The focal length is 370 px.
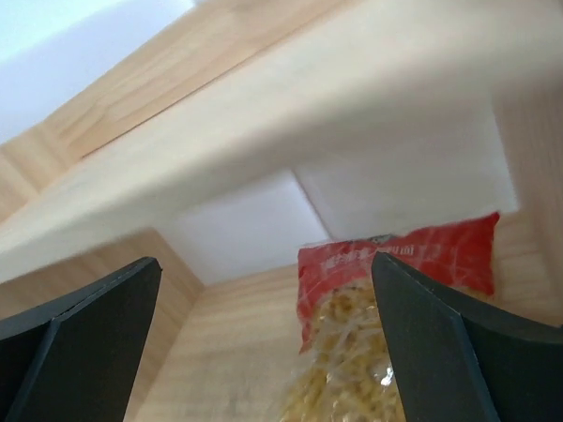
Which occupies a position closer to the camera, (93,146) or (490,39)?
(490,39)

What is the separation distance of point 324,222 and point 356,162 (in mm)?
198

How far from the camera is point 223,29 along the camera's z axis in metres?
0.271

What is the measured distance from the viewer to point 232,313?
415mm

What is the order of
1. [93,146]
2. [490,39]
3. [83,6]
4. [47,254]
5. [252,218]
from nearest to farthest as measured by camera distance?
1. [490,39]
2. [47,254]
3. [93,146]
4. [83,6]
5. [252,218]

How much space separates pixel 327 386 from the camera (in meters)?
0.225

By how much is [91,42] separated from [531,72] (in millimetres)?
464

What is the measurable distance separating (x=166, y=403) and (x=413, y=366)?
0.325 m

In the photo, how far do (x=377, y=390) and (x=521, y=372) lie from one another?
16.9 centimetres

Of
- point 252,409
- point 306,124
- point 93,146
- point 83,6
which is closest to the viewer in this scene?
point 306,124

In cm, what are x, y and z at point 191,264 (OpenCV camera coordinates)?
(-11.8, 7.1, 48.5)

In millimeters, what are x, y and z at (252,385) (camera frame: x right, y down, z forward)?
(-25, 152, 319)

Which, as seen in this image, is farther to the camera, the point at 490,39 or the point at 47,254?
the point at 47,254

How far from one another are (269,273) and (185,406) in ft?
0.538

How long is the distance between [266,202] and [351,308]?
395 millimetres

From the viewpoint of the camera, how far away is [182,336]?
429 millimetres

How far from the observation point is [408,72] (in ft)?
0.315

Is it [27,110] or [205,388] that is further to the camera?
[27,110]

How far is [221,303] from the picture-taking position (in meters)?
0.440

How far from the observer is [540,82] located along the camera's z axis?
0.087 m

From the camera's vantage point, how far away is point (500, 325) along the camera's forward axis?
74 millimetres

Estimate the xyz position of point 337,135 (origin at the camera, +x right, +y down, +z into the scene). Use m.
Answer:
(0.016, -0.021, 0.106)

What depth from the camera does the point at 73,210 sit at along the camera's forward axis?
0.573 ft
